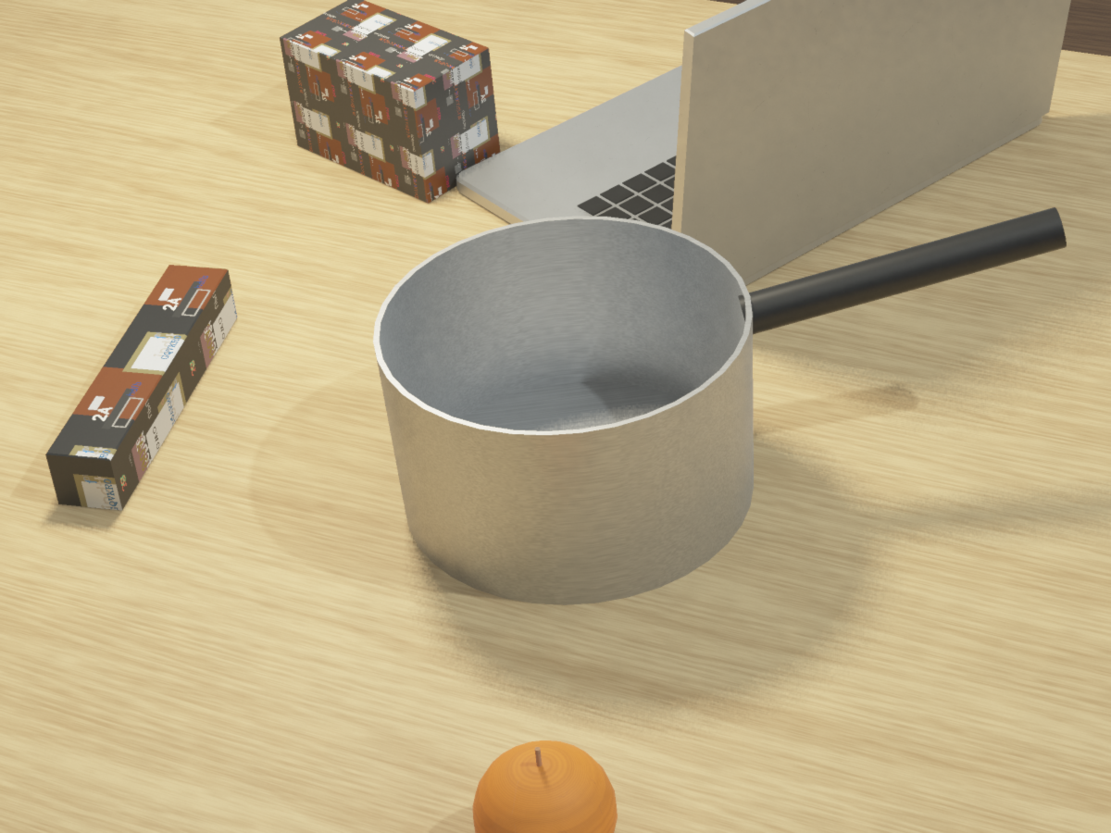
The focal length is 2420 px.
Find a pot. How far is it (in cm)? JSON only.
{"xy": [595, 361], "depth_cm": 140.8}
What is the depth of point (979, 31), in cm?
149.8
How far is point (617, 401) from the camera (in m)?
1.400
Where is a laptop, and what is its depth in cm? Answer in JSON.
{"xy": [792, 122], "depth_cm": 142.2}
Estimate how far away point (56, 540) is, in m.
1.347
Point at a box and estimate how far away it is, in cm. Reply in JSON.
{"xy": [142, 388], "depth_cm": 139.1}
